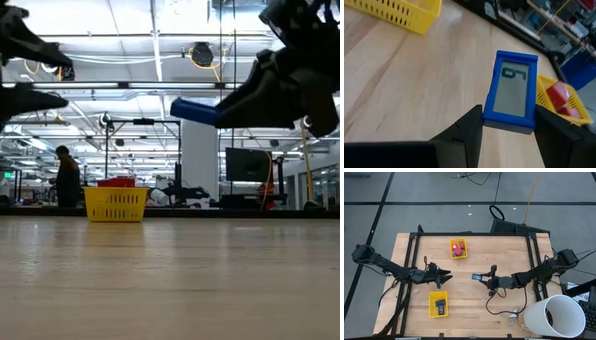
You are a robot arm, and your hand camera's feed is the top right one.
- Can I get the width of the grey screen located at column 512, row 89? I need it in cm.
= 2.0
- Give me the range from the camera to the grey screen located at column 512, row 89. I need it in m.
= 0.106
